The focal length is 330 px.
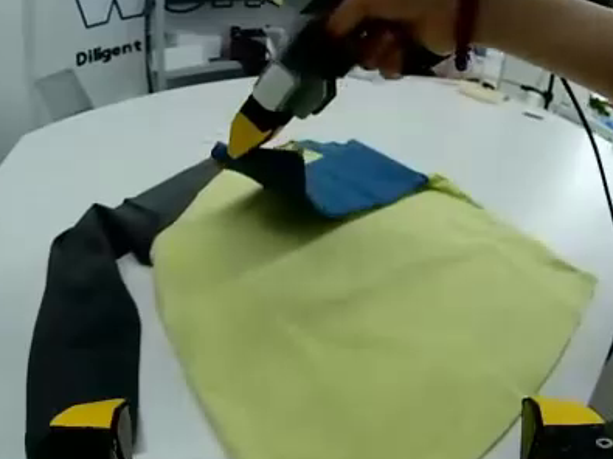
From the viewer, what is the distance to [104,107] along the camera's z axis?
0.821 m

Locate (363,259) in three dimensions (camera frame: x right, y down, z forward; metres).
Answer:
(0.048, 0.025, 0.271)

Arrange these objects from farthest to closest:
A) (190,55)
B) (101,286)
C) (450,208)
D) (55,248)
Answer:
(190,55), (450,208), (55,248), (101,286)

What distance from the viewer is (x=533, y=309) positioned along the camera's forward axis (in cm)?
22.4

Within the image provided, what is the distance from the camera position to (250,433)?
149 mm

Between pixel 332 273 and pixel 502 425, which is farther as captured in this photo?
pixel 332 273

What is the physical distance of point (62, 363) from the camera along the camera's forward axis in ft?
0.547

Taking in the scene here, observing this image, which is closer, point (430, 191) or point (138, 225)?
point (138, 225)

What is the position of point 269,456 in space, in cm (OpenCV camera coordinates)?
(-2.1, 11.5, 13.8)

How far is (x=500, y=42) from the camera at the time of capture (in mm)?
151

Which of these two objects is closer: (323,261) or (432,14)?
(432,14)

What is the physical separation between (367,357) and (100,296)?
20.3 cm

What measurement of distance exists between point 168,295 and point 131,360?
61mm

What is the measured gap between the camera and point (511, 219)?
13.68 inches

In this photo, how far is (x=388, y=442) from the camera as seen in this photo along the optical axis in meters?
0.145

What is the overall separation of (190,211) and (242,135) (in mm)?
119

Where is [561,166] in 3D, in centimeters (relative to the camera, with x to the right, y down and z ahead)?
(56.3, -15.7, 56.7)

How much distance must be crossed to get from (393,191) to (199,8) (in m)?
2.666

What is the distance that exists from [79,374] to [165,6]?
8.985 feet

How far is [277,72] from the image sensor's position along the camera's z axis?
197 mm

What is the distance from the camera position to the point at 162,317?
0.700ft

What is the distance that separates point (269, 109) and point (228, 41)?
9.040ft

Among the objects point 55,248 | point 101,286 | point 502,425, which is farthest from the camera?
point 55,248
